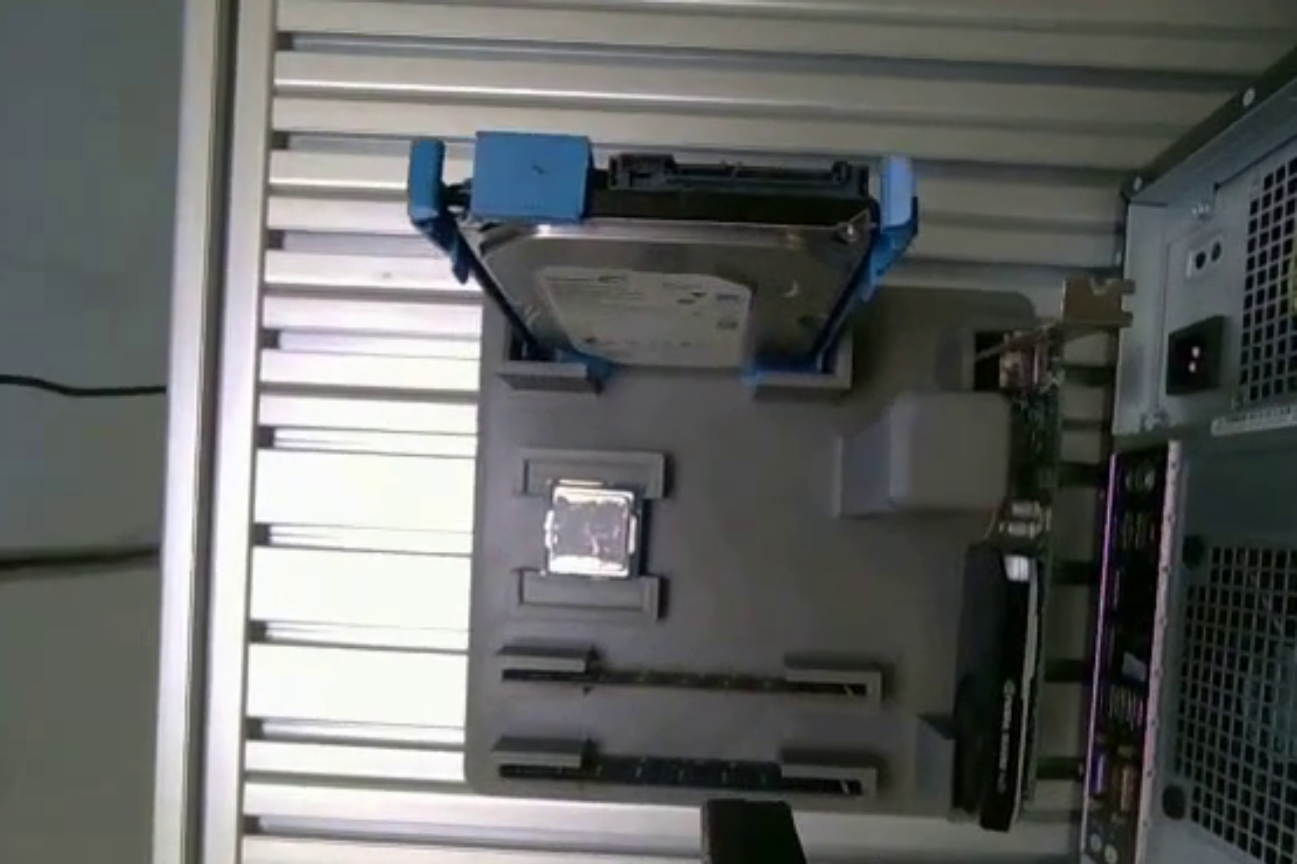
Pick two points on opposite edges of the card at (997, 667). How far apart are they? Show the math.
Real span ≈ 9.3 cm
Edges: (983, 824), (1009, 540)
Apparent span = sqrt((1009 - 983)^2 + (824 - 540)^2) = 285 px
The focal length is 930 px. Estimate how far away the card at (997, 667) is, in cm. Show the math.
Depth = focal length * real span / apparent span = 930 * 9.3 / 285 = 30.3 cm
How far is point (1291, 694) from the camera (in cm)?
24.4
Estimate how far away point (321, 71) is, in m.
0.369
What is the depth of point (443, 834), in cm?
37.3
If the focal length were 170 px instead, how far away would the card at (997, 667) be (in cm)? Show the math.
Depth = focal length * real span / apparent span = 170 * 9.3 / 285 = 5.5 cm
